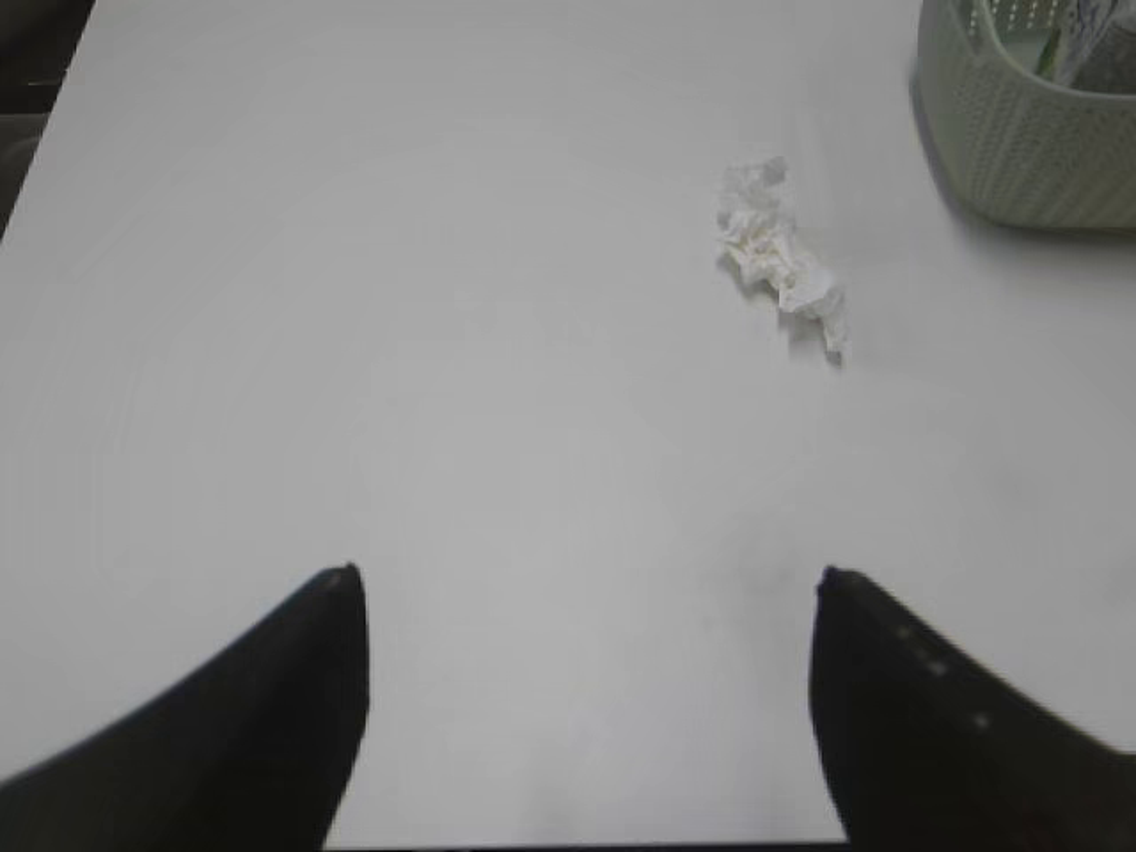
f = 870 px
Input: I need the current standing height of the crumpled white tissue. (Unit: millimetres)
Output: 41 mm
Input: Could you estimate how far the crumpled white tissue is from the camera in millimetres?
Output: 387 mm
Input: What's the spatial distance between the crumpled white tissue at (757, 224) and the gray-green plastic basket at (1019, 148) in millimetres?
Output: 107 mm
